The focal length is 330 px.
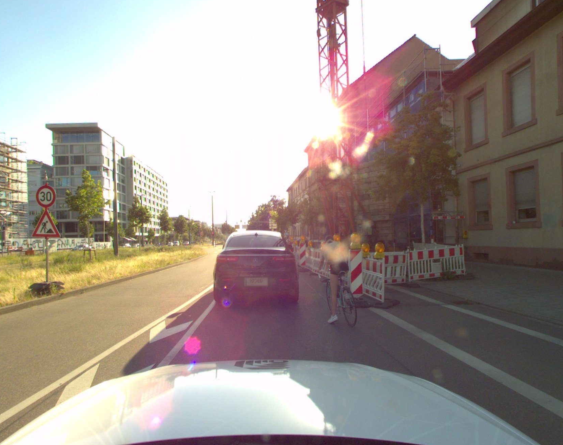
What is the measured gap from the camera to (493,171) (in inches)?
561

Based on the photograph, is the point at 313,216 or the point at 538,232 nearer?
the point at 538,232

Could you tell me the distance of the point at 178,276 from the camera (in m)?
13.0

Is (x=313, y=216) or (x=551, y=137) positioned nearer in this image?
(x=551, y=137)

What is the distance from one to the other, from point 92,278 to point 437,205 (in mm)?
17219

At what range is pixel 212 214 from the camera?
7318 centimetres

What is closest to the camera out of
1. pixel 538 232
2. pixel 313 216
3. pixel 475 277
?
pixel 475 277

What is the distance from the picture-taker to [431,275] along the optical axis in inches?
428

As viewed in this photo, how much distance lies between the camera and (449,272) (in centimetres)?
1107

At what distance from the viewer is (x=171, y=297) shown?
8.31m

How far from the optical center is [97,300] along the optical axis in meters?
7.88

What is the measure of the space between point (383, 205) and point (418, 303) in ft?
30.5

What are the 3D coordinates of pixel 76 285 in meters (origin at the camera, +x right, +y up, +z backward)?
(-6.23, -1.87, -9.38)

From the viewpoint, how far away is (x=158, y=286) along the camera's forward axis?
10.2 metres

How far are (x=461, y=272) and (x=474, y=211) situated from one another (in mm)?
5716

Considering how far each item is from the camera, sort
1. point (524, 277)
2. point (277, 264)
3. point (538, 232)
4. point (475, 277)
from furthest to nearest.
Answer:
point (538, 232) → point (475, 277) → point (524, 277) → point (277, 264)

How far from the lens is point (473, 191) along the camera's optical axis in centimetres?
1560

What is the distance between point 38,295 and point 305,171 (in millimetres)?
47445

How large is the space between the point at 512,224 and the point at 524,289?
5412 mm

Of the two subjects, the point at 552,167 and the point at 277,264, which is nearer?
the point at 277,264

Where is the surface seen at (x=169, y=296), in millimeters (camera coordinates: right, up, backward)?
(-2986, -1936, -8373)

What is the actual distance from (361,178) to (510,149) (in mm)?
6255

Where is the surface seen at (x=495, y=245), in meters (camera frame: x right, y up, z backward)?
(8.65, -0.97, -14.18)
